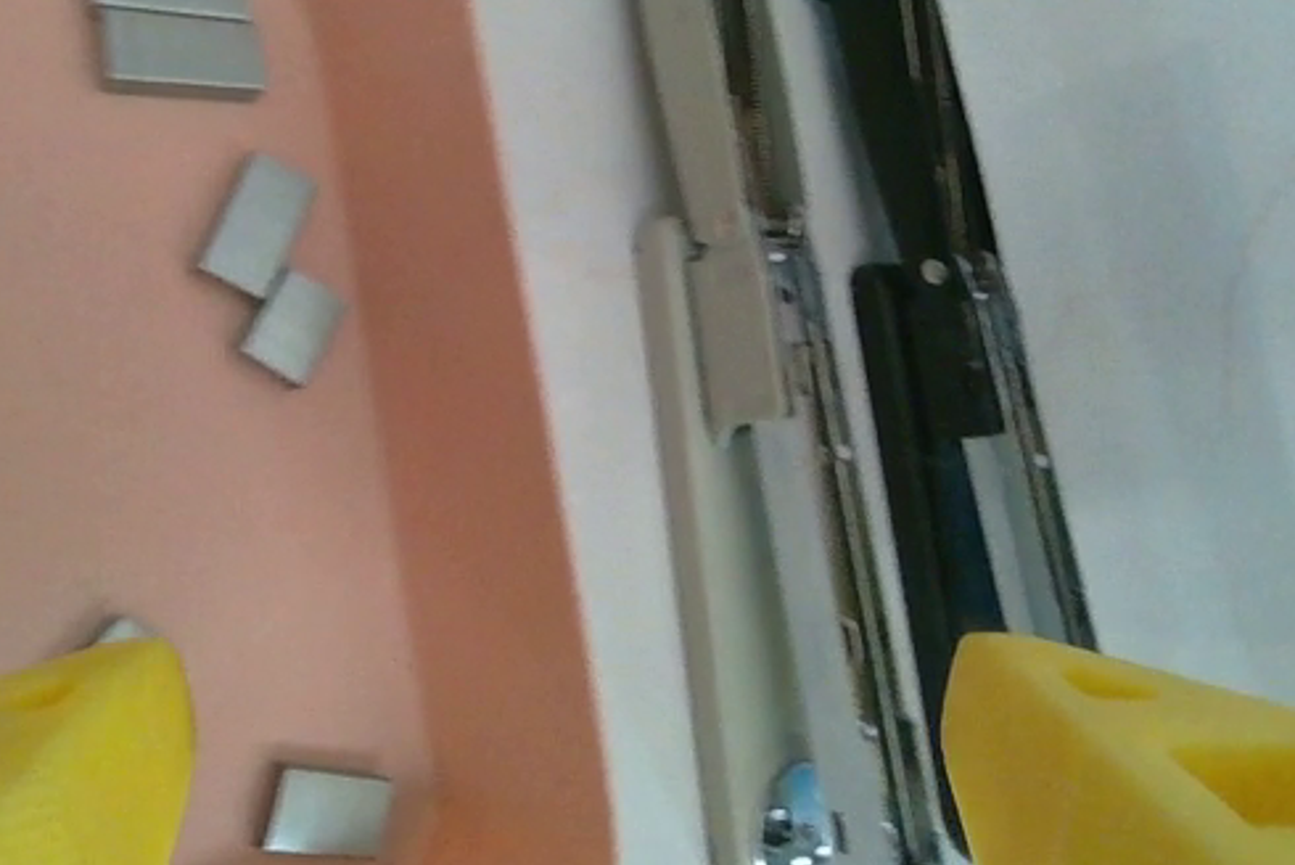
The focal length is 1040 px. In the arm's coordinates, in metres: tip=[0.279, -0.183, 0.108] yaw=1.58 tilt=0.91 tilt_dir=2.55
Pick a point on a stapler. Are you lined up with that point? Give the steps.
Stapler: at (722, 361)
Where the gripper would land if it went straight down: (233, 647)
Error right in the image ≈ 0.096 m
Error up in the image ≈ 0.054 m
Image right, in the arm's axes = (cos(yaw), sin(yaw)) = (cos(1.58), sin(1.58)) = (-0.009, 1.000)
Image up, in the arm's axes = (-sin(yaw), cos(yaw)) = (-1.000, -0.009)
Move = error right * image right + error up * image up = 0.096 * (-0.009, 1.000) + 0.054 * (-1.000, -0.009) = (-0.055, 0.096) m
Target = tip + move = (0.279, -0.183) + (-0.055, 0.096) = (0.224, -0.087) m
Length of the move = sqrt((-0.055)^2 + 0.096^2) = 0.111 m
Lined up (within 0.02 m)? 0.111 >= 0.02, so no
